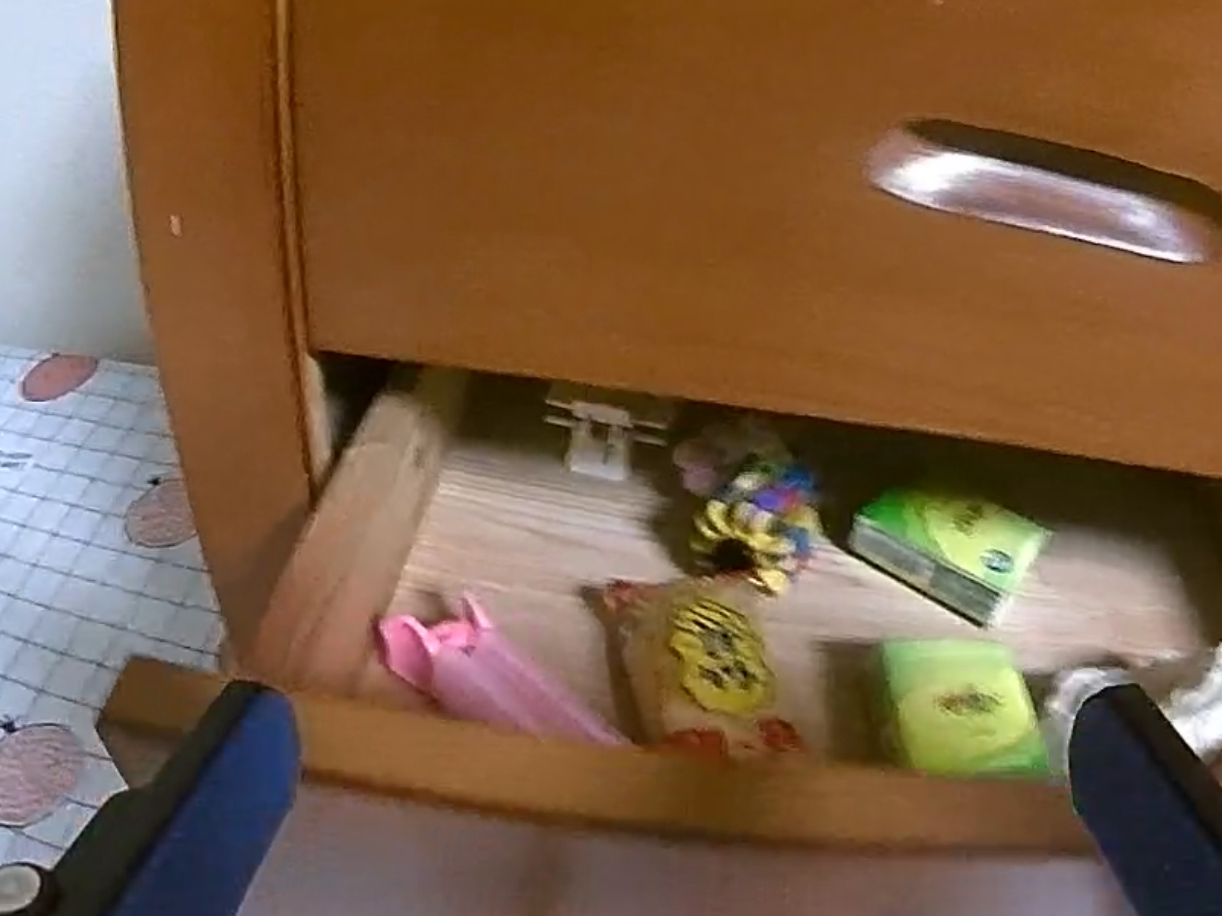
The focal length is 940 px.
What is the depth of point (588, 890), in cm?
16.0
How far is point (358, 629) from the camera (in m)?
0.26
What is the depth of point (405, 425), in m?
0.29
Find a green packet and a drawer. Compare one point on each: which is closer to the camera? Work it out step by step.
Green packet: at (967, 551), depth ≈ 32.8 cm
Drawer: at (636, 70), depth ≈ 19.4 cm
Compare the depths: 19.4 < 32.8
Answer: drawer
